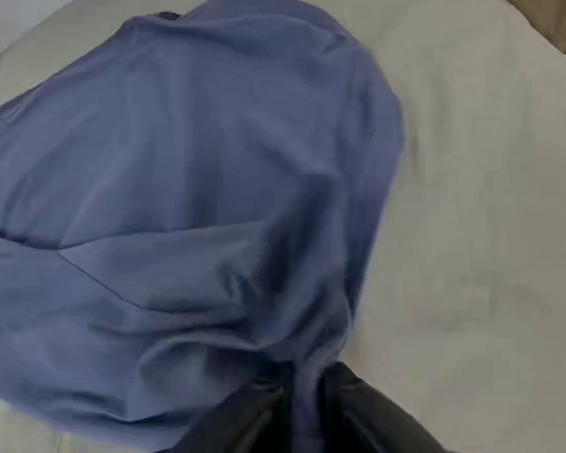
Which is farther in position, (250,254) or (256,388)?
(250,254)

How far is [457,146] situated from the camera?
0.166m

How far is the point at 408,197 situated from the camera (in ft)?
0.510

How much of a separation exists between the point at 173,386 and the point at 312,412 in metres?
0.074

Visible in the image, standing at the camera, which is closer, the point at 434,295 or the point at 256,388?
the point at 256,388

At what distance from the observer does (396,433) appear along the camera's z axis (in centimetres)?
5.8

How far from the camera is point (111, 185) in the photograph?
0.174 m

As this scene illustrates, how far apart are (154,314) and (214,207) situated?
0.063m

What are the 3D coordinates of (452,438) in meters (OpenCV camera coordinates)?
(0.077, 0.098, 0.100)

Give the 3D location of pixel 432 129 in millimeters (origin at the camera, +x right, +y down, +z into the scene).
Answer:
(97, -65, 174)

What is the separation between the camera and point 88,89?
22.6 cm

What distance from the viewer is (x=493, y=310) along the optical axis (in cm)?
12.2

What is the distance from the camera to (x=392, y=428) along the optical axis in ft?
0.197

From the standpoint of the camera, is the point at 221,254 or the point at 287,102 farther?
the point at 287,102

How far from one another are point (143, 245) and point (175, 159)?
56 mm

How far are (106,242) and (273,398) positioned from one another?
0.438ft

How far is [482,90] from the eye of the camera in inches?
7.35

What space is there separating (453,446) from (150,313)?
16.1cm

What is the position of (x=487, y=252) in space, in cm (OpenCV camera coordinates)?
(10.9, 1.3, 13.5)

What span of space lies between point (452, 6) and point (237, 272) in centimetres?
37.9

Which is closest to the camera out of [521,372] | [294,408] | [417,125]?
[294,408]

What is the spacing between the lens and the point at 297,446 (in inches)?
3.13

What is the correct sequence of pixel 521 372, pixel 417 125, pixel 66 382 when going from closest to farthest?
1. pixel 521 372
2. pixel 66 382
3. pixel 417 125
